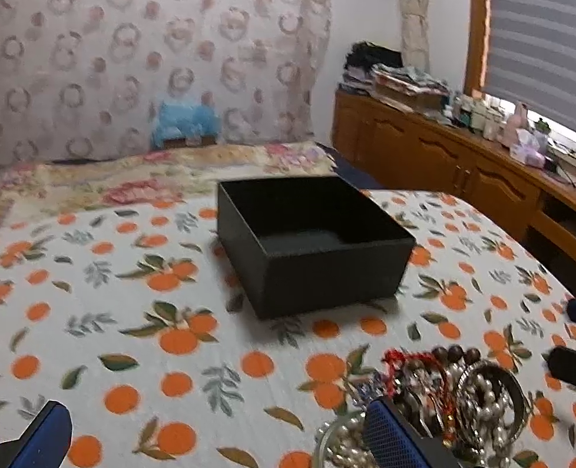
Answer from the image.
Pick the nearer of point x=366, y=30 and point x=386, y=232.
When point x=366, y=30 and point x=386, y=232 are compared by distance to the camera, the closer is point x=386, y=232.

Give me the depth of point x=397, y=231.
The distance from the camera to point x=397, y=231 is 0.29 m.

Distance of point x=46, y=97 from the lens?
Point x=46, y=97 is at a depth of 1.61 m.

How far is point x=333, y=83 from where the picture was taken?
Seen from the camera, point x=333, y=83 lies at a depth of 2.29 m.

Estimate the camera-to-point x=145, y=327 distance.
Relative to the camera, point x=145, y=327 sits at a depth of 0.23 m.

